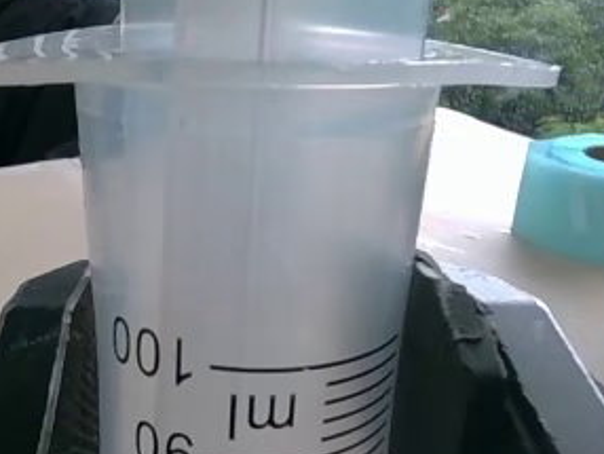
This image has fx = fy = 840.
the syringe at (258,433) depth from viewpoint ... 7.8 centimeters.
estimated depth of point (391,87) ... 7.6 centimeters.
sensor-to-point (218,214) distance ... 7.3 centimeters.
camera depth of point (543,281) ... 48.6 centimeters.
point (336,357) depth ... 7.9 centimeters.
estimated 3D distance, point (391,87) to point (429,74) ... 0.4 centimeters.
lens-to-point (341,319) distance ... 7.8 centimeters.
